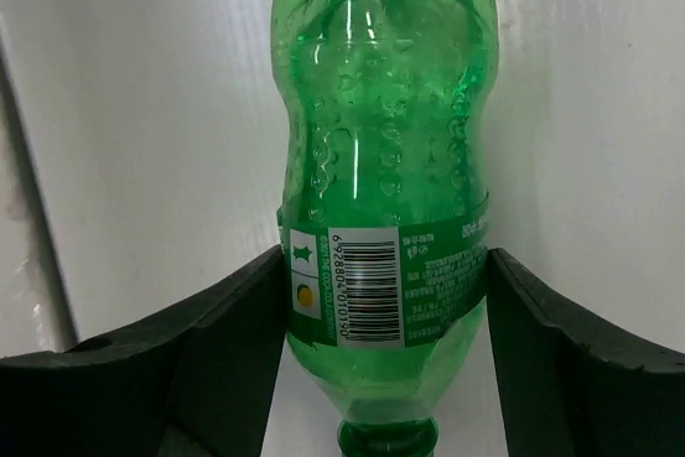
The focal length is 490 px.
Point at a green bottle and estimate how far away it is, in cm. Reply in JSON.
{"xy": [387, 50], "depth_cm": 11.3}
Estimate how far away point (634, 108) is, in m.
0.164
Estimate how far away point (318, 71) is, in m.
0.116
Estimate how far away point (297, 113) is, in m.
0.122
